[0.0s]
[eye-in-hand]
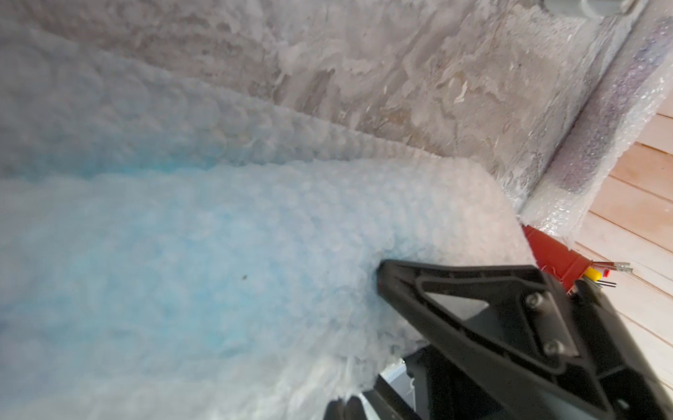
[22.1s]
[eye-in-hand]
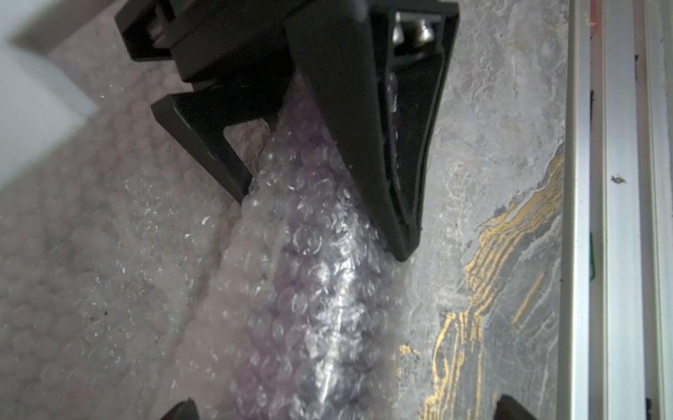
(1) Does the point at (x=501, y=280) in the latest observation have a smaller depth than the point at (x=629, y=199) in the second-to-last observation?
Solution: Yep.
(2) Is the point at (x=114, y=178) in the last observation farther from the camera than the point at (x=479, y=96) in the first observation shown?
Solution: Nope.
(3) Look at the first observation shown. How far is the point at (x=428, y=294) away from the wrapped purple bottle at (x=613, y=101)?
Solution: 44.4 cm.
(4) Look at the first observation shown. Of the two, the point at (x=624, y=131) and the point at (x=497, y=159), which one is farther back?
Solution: The point at (x=624, y=131).
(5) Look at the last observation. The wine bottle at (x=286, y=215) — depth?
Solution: 10.7 cm.
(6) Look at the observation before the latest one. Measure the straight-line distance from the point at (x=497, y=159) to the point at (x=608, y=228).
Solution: 51.4 cm.
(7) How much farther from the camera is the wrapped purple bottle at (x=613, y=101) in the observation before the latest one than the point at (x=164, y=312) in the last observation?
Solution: 25.0 cm.
